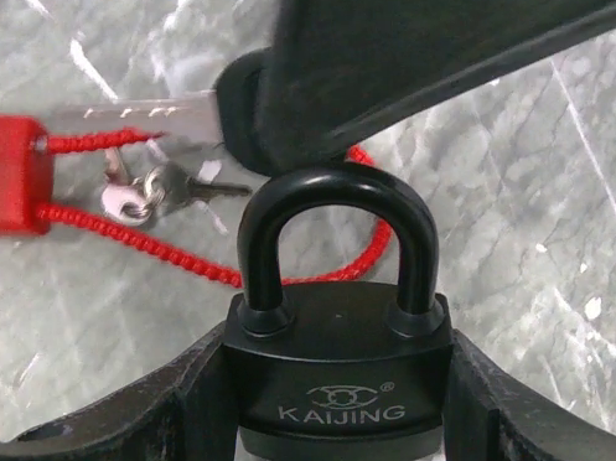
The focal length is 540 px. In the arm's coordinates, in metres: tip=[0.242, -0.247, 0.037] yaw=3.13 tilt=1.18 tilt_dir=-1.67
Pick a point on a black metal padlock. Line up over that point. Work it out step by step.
Black metal padlock: pixel (336, 346)
Going straight down, the gripper lands at: (347, 334)
Error right in the picture ≈ -0.007 m
Error up in the picture ≈ -0.007 m
Picture right, in the arm's axes = (cos(yaw), sin(yaw)) = (cos(3.13), sin(3.13)) = (-1.000, 0.012)
Picture up, in the arm's axes = (-sin(yaw), cos(yaw)) = (-0.012, -1.000)
Move = error right * picture right + error up * picture up = -0.007 * (-1.000, 0.012) + (-0.007) * (-0.012, -1.000) = (0.007, 0.007) m
Goal = tip + move = (0.242, -0.247) + (0.007, 0.007) = (0.249, -0.240) m
Distance to move = sqrt(0.007^2 + 0.007^2) = 0.010 m
Lined up before moving (within 0.02 m)? 0.010 < 0.02, so yes
